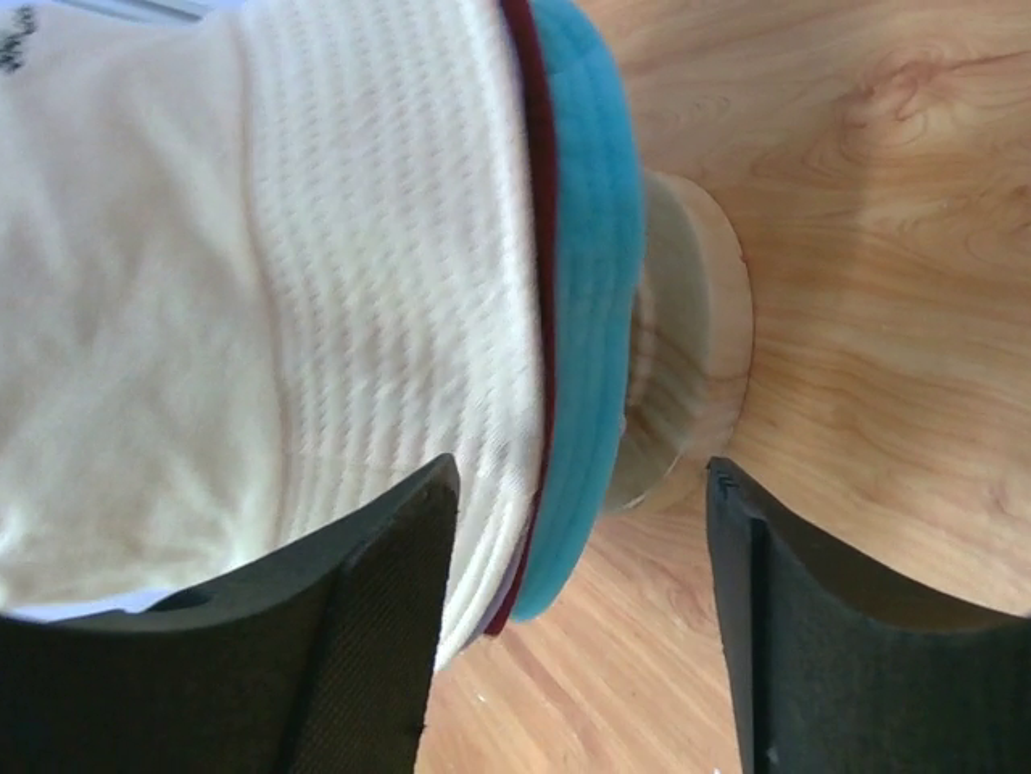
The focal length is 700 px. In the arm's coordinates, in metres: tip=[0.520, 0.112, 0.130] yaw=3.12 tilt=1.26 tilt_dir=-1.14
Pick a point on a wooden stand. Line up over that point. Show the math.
Wooden stand: at (693, 339)
Going straight down, the gripper lands at: (881, 480)
Error right in the picture ≈ -0.059 m
Error up in the picture ≈ 0.052 m
Picture right, in the arm's axes = (cos(yaw), sin(yaw)) = (cos(3.12), sin(3.12)) = (-1.000, 0.022)
Picture up, in the arm's axes = (-sin(yaw), cos(yaw)) = (-0.022, -1.000)
Move = error right · picture right + error up · picture up = -0.059 · (-1.000, 0.022) + 0.052 · (-0.022, -1.000) = (0.058, -0.053) m
Target = tip + move = (0.520, 0.112) + (0.058, -0.053) = (0.578, 0.059) m
Length of the move = √(0.058² + (-0.053)²) = 0.079 m
Lined up before moving (within 0.02 m)? 0.079 ≥ 0.02, so no
